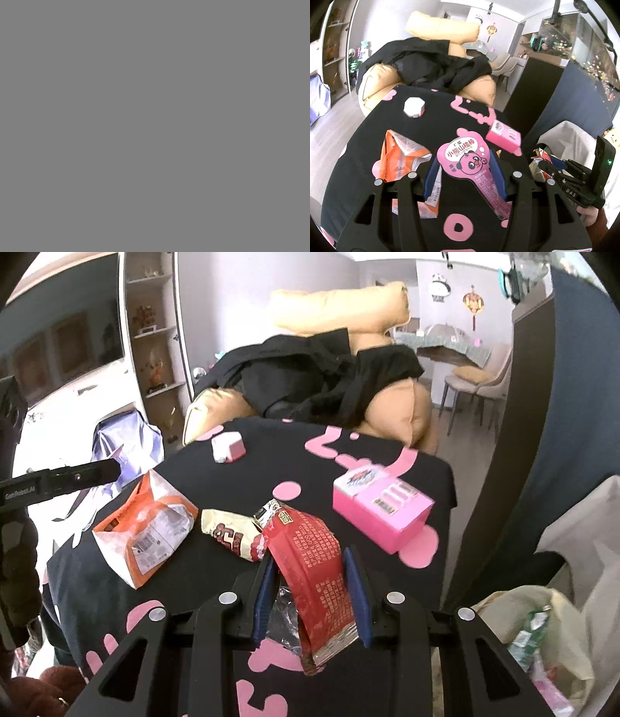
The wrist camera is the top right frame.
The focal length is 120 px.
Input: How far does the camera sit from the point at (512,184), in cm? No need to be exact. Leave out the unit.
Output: 7
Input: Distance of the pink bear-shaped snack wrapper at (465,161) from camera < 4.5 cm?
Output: No
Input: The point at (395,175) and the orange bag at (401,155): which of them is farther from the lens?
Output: orange bag at (401,155)
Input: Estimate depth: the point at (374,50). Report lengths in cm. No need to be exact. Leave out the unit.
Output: 130
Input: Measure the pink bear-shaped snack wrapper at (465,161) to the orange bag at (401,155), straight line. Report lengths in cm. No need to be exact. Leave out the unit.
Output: 15
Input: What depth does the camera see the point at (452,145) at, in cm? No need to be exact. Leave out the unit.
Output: 11
